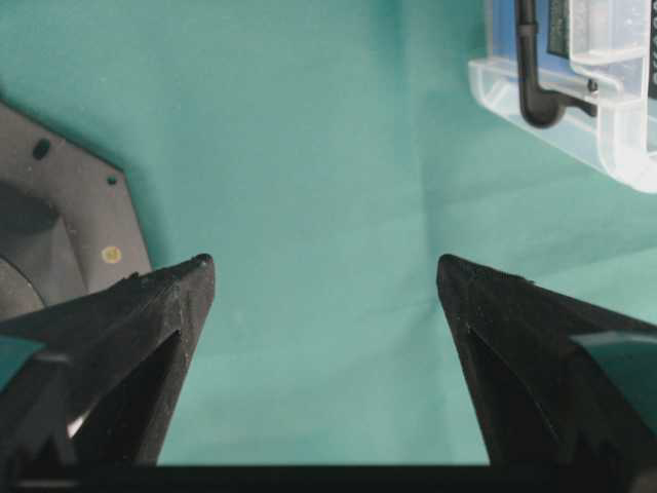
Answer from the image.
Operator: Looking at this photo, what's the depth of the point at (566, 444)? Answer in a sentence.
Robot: The distance from the camera to the point at (566, 444) is 93 millimeters.
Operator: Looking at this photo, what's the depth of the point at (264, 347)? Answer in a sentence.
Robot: The distance from the camera to the point at (264, 347) is 451 millimeters.
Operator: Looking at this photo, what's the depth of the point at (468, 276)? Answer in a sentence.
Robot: The distance from the camera to the point at (468, 276) is 138 millimeters.
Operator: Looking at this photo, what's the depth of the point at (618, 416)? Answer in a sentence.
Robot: The distance from the camera to the point at (618, 416) is 87 millimeters.
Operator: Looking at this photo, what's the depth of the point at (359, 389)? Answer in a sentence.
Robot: The distance from the camera to the point at (359, 389) is 480 millimeters.
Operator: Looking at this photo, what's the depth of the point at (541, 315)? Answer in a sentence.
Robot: The distance from the camera to the point at (541, 315) is 111 millimeters.
